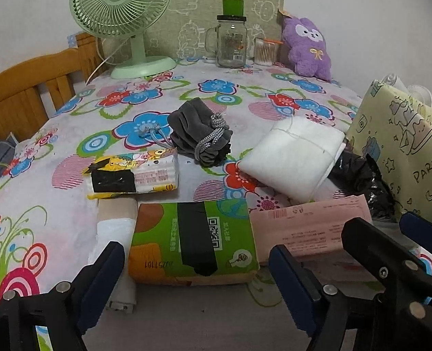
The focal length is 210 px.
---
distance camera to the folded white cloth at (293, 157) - 16.7 cm
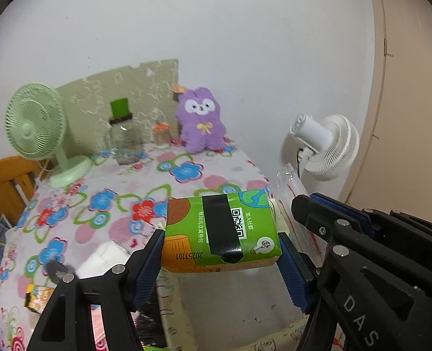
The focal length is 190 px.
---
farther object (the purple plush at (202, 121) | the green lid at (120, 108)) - the purple plush
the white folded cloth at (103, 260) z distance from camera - 21.8 cm
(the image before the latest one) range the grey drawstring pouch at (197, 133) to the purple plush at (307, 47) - 50.1 cm
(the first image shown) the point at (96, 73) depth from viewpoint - 51.9 cm
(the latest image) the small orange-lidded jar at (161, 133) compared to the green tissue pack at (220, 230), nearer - the green tissue pack
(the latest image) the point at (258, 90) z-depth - 64.4 cm
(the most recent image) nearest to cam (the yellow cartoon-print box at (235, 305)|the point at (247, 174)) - the yellow cartoon-print box at (235, 305)
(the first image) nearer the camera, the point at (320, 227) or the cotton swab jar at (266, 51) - the point at (320, 227)
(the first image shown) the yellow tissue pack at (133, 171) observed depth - 14.3 cm
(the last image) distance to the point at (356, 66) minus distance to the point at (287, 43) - 10.1 cm
